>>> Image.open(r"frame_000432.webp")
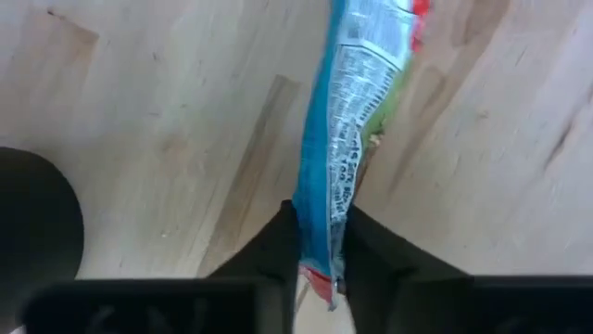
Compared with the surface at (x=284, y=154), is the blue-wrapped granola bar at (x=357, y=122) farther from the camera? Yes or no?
no
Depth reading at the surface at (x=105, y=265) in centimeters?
13.8 centimeters
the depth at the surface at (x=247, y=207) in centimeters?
12.3 centimeters
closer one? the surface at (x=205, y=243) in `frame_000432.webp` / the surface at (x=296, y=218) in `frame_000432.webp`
the surface at (x=296, y=218) in `frame_000432.webp`
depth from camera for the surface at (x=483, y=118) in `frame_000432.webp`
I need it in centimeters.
10.4 centimeters
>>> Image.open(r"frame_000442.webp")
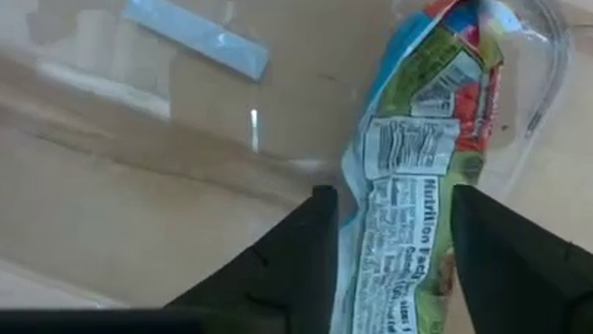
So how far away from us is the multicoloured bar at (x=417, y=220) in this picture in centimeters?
12.3 centimeters
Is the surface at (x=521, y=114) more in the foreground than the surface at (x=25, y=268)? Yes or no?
yes
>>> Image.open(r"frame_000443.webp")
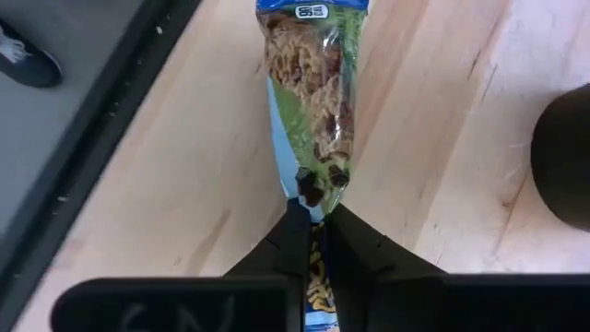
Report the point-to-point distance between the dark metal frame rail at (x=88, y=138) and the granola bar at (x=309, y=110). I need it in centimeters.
8.8 centimeters
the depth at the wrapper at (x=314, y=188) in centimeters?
9.4 centimeters
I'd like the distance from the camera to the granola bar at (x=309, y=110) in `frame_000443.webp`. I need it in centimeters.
9.4 centimeters
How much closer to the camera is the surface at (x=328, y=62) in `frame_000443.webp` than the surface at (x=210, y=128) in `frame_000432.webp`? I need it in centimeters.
3.3 centimeters
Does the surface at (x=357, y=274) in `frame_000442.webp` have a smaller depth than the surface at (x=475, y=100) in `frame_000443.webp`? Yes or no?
yes
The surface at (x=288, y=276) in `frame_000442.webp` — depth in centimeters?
6.8 centimeters
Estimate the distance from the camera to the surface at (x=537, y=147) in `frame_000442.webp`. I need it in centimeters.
14.3 centimeters
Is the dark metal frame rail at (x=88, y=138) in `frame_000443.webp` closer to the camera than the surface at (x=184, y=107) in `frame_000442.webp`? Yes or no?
yes
